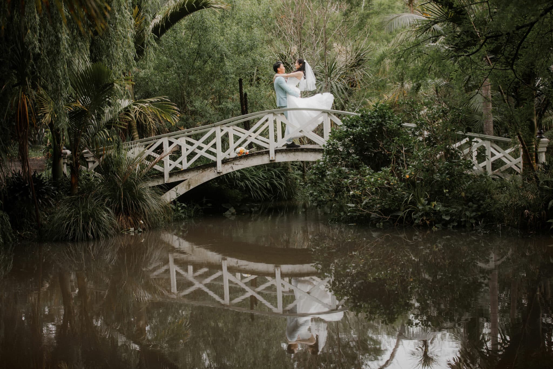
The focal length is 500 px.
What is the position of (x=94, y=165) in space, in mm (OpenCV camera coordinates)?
(-4419, -449, 12109)

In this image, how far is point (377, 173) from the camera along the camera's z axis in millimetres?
9516

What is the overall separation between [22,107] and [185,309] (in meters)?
5.19

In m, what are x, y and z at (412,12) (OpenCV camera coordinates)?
(4.83, -6.11, 17.72)

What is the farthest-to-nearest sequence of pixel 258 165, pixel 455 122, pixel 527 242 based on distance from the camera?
pixel 258 165 > pixel 455 122 > pixel 527 242

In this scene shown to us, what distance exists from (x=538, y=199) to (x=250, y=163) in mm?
6382

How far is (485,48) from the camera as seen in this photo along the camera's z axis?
741cm

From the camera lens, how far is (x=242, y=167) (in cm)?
1212

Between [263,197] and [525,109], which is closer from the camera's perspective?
[525,109]

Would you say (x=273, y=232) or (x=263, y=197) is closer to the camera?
(x=273, y=232)

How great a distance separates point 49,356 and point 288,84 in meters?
9.43

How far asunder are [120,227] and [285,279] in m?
5.02

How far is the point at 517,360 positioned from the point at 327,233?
5.92m

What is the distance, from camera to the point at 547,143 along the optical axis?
31.5ft

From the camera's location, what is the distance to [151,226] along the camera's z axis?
34.6 ft

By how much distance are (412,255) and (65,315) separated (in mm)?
4428

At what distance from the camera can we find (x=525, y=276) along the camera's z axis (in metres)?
5.48

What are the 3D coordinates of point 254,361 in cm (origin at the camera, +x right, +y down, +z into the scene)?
(-16, 129, 363)

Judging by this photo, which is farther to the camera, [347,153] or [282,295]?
[347,153]

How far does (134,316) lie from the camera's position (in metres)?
4.73

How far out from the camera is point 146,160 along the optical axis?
12016mm

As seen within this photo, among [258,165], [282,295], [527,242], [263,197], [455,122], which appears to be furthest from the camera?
[263,197]

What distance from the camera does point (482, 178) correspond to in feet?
30.9
